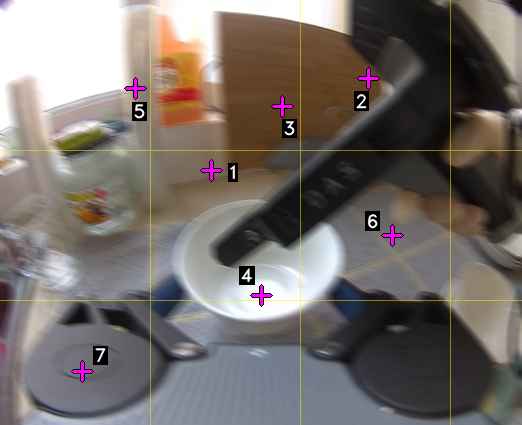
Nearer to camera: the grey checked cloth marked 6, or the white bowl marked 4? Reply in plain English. The nearer one is the white bowl.
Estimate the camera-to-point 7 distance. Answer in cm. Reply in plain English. The depth is 3.9 centimetres.
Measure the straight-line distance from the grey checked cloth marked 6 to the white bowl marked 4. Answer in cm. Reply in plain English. About 25.7 centimetres, straight-line.
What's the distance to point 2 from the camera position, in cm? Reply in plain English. Looks like 39.3 centimetres.
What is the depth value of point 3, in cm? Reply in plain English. It's about 34.2 centimetres away.
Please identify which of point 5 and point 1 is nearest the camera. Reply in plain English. Point 5.
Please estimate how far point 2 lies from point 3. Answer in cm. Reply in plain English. Straight line: 22.0 centimetres.
